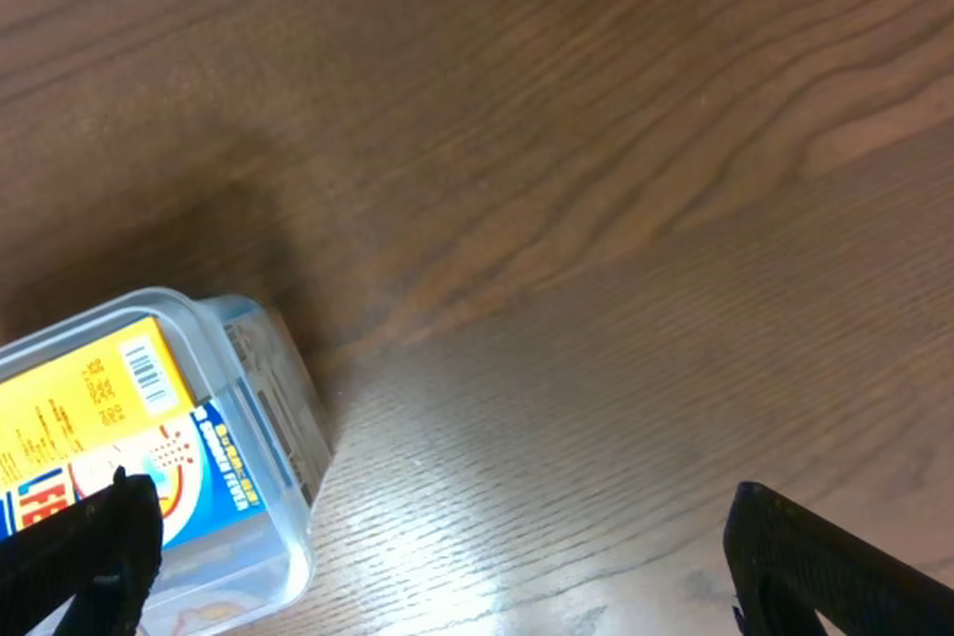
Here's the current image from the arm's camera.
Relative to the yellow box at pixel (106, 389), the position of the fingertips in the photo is lower.
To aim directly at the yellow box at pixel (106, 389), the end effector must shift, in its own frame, down.
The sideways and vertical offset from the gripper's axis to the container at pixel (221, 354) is 3.3 in to the left and 1.3 in down.
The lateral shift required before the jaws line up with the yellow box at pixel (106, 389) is 5.0 in to the left.
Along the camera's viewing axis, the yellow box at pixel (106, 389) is 8.5 in out.
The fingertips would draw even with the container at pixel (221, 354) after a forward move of 4.7 in.
